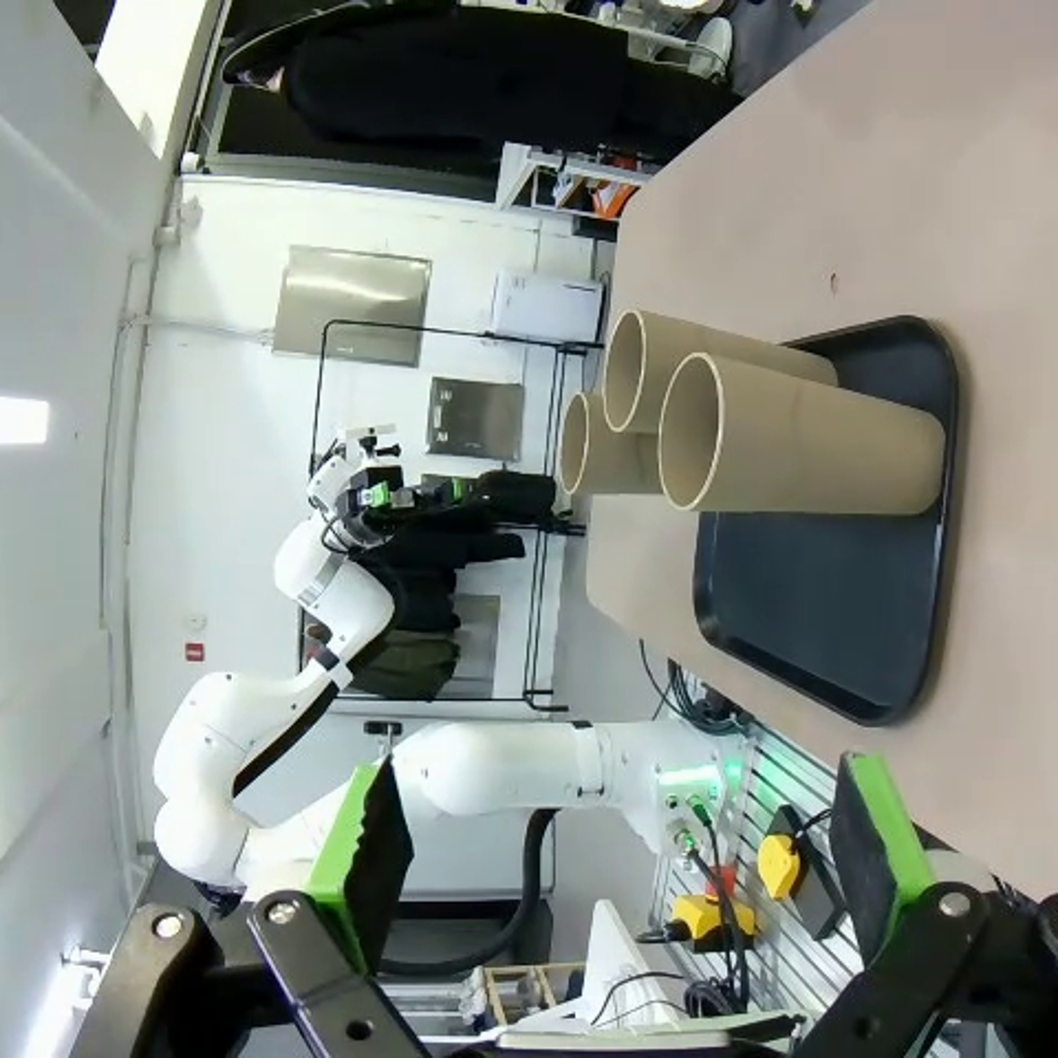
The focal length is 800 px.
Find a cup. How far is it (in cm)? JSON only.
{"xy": [757, 439], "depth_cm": 39.3}
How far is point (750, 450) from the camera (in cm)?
39.3
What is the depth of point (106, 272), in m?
3.161
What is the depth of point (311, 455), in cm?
412.8
